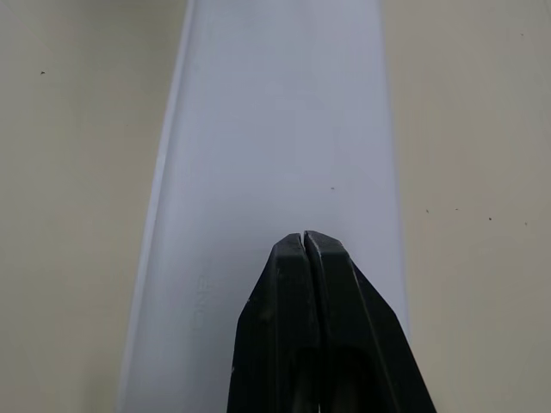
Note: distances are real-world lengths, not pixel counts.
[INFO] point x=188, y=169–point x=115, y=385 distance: 7 cm
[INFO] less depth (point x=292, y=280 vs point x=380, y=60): point x=292, y=280
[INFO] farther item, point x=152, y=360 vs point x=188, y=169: point x=188, y=169
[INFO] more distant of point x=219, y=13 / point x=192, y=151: point x=219, y=13
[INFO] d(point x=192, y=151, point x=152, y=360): 7 cm
